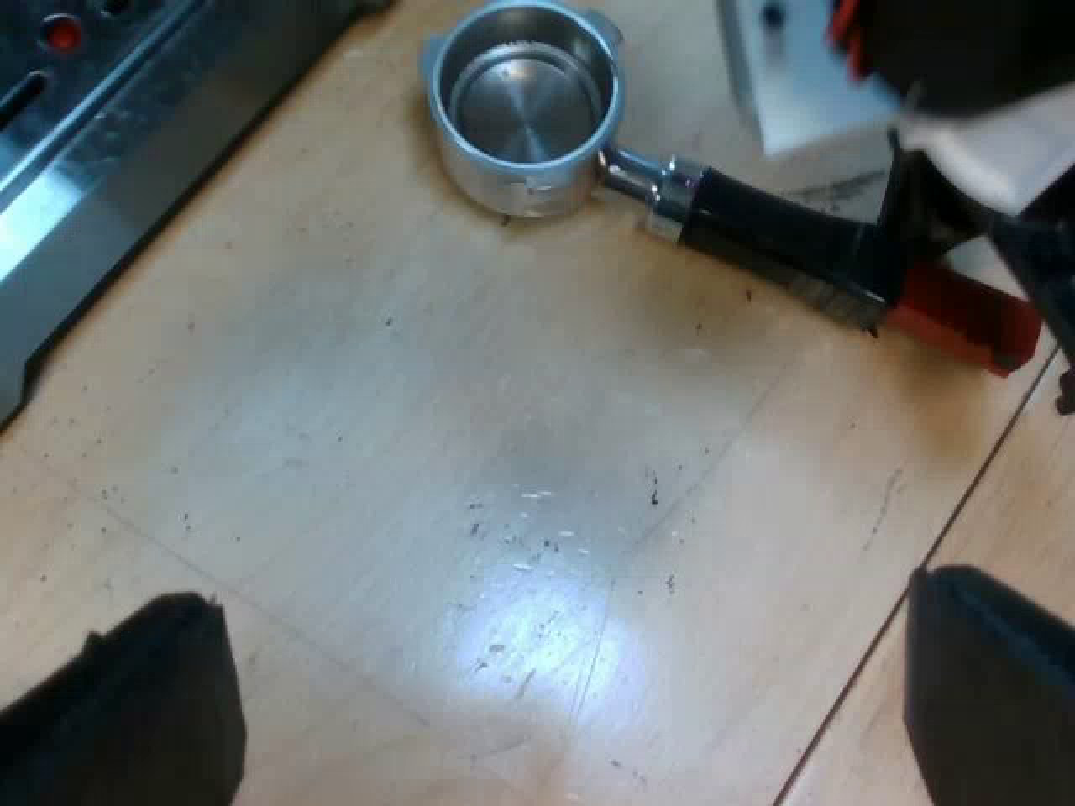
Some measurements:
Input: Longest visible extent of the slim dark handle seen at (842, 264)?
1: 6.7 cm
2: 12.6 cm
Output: 1
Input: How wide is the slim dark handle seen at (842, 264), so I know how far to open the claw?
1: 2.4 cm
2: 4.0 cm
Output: 1
